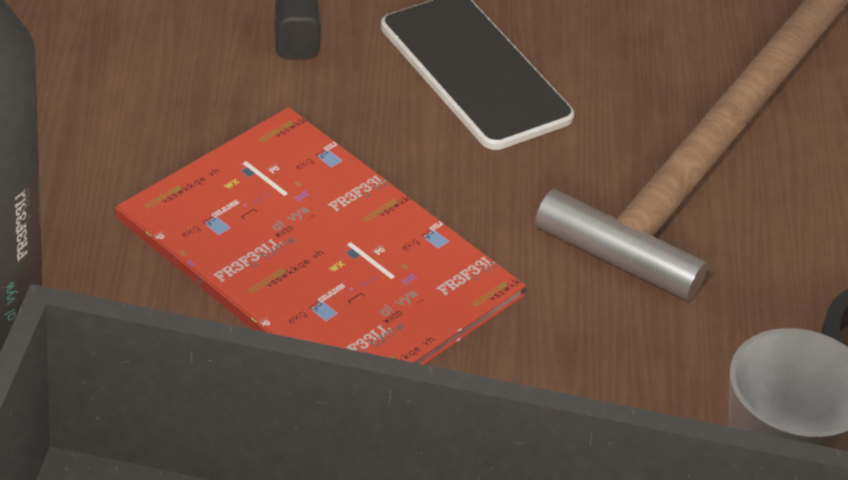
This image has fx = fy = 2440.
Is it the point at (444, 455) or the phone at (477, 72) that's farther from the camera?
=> phone at (477, 72)
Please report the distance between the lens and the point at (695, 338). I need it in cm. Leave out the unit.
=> 151
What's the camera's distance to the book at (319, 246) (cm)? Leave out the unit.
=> 152
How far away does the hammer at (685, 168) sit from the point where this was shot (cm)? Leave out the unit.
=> 158
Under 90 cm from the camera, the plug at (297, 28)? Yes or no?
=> No.
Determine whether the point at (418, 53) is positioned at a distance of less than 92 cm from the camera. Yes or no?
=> No.
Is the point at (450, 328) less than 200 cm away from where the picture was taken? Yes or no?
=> Yes.
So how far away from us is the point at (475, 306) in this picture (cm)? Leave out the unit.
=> 150
